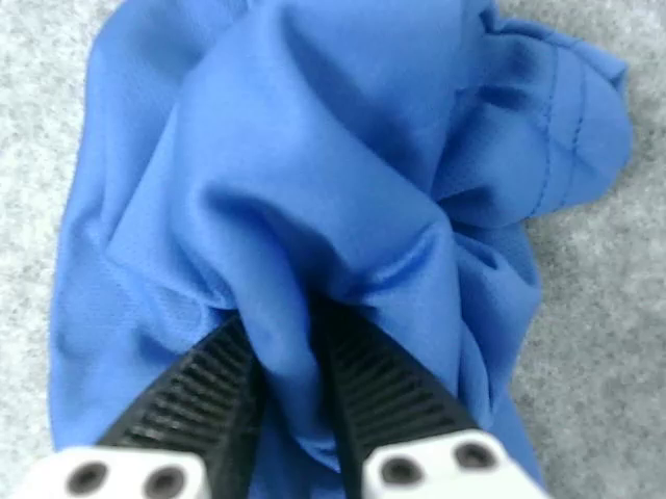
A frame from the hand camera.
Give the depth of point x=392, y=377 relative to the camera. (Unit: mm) ~94 mm.
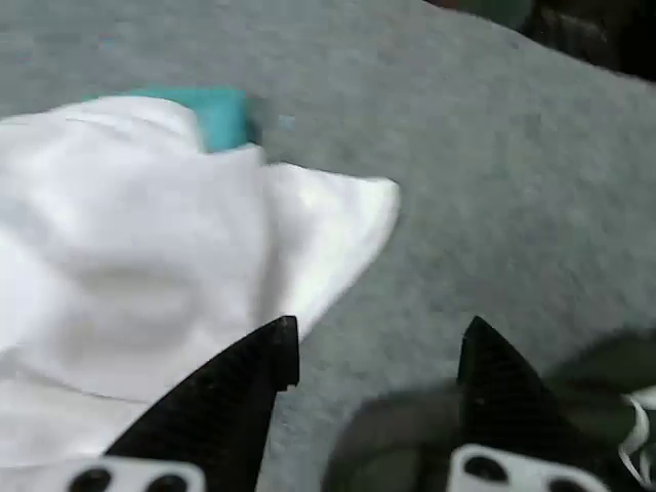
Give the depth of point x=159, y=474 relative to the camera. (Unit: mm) ~73 mm.
